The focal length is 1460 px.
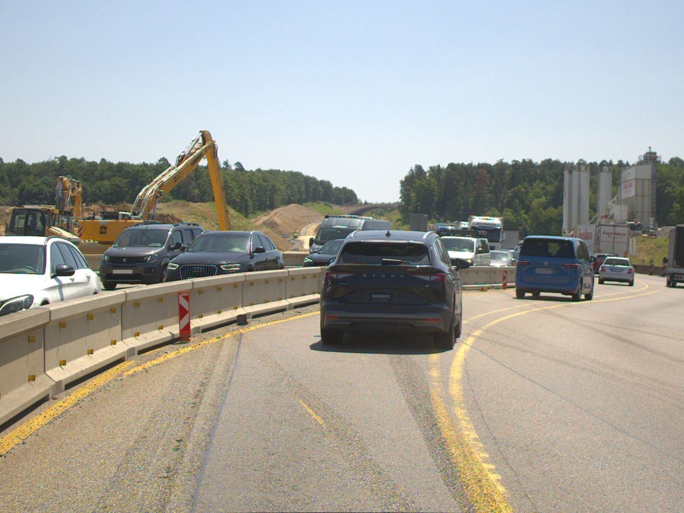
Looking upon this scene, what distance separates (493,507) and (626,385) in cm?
799

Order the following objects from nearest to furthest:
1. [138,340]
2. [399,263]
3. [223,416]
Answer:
[223,416] < [138,340] < [399,263]

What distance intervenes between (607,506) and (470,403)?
5.01 metres

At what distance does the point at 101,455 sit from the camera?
387 inches

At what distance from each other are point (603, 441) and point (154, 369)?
6198mm

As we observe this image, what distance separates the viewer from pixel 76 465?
9470mm

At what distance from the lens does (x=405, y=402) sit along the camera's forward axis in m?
13.6

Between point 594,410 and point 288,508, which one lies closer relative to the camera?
point 288,508

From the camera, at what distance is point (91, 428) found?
1124 centimetres

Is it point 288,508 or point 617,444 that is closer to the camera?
point 288,508

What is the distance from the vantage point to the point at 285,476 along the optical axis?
9.16m

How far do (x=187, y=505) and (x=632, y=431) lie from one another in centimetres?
506

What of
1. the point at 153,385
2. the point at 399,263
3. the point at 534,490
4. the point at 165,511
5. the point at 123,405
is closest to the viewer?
the point at 165,511

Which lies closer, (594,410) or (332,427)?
(332,427)

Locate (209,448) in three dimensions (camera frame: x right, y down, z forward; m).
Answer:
(-0.93, 1.33, 10.26)

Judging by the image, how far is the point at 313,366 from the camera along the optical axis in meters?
16.9

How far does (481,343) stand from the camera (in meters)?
21.6

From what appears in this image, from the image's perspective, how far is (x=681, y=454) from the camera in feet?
35.4

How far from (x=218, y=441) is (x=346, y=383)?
4.54m

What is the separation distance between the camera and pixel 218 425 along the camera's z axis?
446 inches

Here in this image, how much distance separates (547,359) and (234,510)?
11662 mm

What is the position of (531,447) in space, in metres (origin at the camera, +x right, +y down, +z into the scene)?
(1.41, 1.41, 10.90)

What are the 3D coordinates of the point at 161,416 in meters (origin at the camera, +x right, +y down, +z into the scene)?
(-1.47, 1.29, 11.92)
